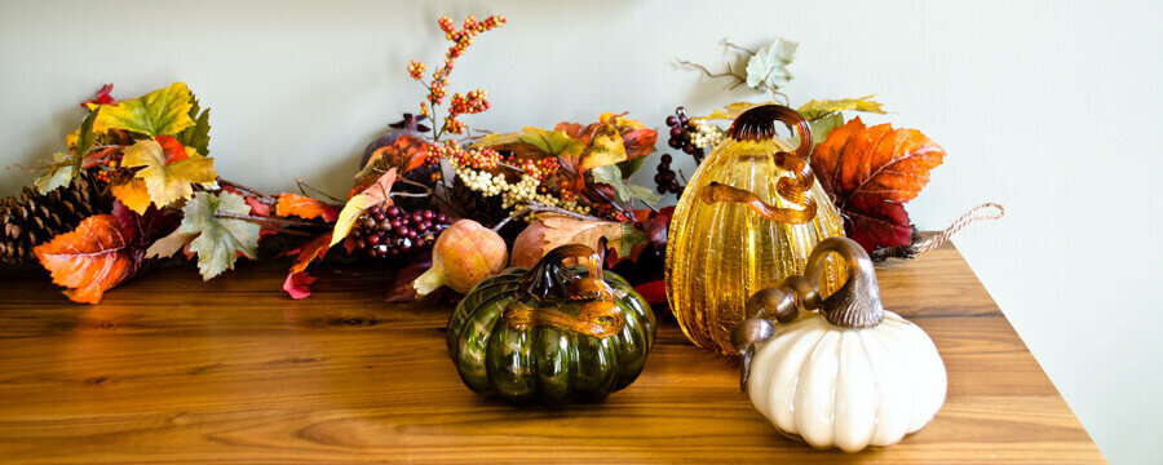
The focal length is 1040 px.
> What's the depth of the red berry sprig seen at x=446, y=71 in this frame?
Roughly 108.5 centimetres from the viewpoint.
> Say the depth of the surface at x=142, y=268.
About 115.4 centimetres from the camera.
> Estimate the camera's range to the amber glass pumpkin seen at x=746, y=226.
I'd say 86.8 centimetres.
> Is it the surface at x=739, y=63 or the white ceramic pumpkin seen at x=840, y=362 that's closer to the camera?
The white ceramic pumpkin seen at x=840, y=362, it seems.
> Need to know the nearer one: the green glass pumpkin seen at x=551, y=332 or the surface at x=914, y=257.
The green glass pumpkin seen at x=551, y=332 is the nearer one.
